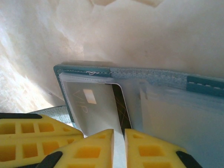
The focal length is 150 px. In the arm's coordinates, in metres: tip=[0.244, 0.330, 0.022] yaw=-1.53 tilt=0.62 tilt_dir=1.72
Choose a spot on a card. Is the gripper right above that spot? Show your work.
Card: pixel (122, 105)
Where the gripper would land: (124, 129)
Error right in the picture: about -0.003 m
Error up in the picture: about 0.019 m
Picture right, in the arm's axes = (cos(yaw), sin(yaw)) = (cos(-1.53), sin(-1.53)) = (0.041, -0.999)
Picture up, in the arm's axes = (-sin(yaw), cos(yaw)) = (0.999, 0.041)
Move = error right * picture right + error up * picture up = -0.003 * (0.041, -0.999) + 0.019 * (0.999, 0.041) = (0.019, 0.004) m
New position = tip + move = (0.244, 0.330) + (0.019, 0.004) = (0.263, 0.334) m
Distance to move = sqrt(0.019^2 + 0.004^2) = 0.019 m
Lined up (within 0.02 m)? 0.019 < 0.02, so yes
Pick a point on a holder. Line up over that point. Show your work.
Holder: pixel (82, 69)
Where the gripper would land: (124, 129)
Error right in the picture: about -0.037 m
Error up in the picture: about 0.035 m
Picture right, in the arm's axes = (cos(yaw), sin(yaw)) = (cos(-1.53), sin(-1.53)) = (0.041, -0.999)
Picture up, in the arm's axes = (-sin(yaw), cos(yaw)) = (0.999, 0.041)
Move = error right * picture right + error up * picture up = -0.037 * (0.041, -0.999) + 0.035 * (0.999, 0.041) = (0.033, 0.038) m
New position = tip + move = (0.244, 0.330) + (0.033, 0.038) = (0.277, 0.368) m
Distance to move = sqrt(0.033^2 + 0.038^2) = 0.050 m
Already lined up (within 0.02 m)? 0.050 >= 0.02, so no
